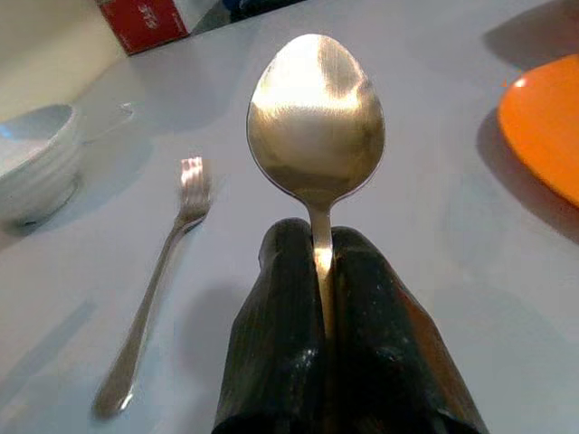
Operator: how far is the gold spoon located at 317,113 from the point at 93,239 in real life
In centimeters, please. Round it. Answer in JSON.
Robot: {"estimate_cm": 24}
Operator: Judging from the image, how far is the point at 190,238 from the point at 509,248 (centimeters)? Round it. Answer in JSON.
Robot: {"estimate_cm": 18}
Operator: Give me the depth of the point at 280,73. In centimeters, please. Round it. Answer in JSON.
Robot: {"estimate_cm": 11}
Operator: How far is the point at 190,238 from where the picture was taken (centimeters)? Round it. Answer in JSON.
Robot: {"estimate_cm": 24}
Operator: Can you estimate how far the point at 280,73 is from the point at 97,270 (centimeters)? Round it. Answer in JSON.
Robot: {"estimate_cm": 21}
